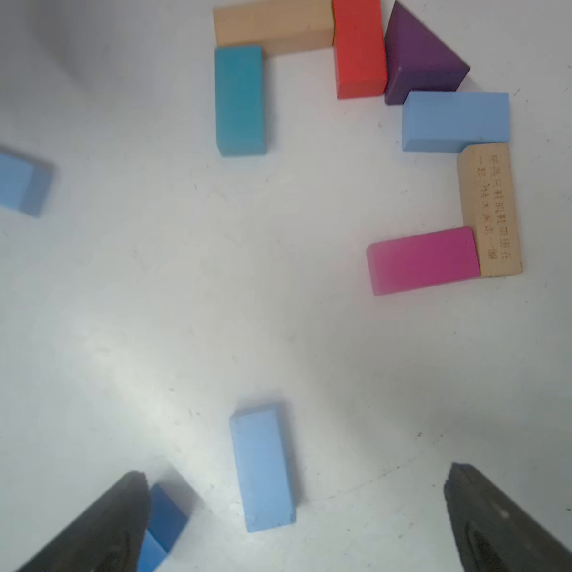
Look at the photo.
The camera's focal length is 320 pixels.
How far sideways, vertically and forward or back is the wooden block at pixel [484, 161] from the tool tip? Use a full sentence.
I can touch the wooden block at pixel [484, 161] with my fingertips by moving 122 millimeters to the right, 68 millimeters up and 134 millimeters forward.
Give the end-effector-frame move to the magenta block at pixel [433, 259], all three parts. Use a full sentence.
Using the gripper's own axes, the move from the fingertips to the magenta block at pixel [433, 259] is 90 millimeters to the right, 23 millimeters up and 105 millimeters forward.
